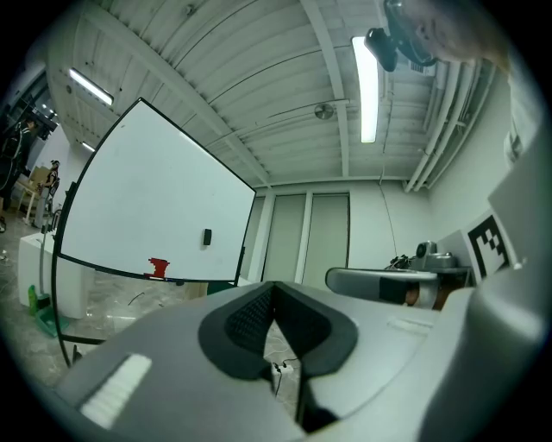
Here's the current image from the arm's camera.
The additional distance from the camera to the surface at [377, 191], beyond the surface at [171, 266], is 1.16m.
The surface at [203, 141] lies at roughly 1.74m from the camera.
Along the camera's viewing axis, the surface at [263, 141] is 1.67m out.
In camera coordinates, the surface at [238, 217] has a depth of 0.93m.
The z-distance from the camera to the surface at [310, 271] is 1.84m.
The scene depth at the surface at [348, 154] is 1.40m.
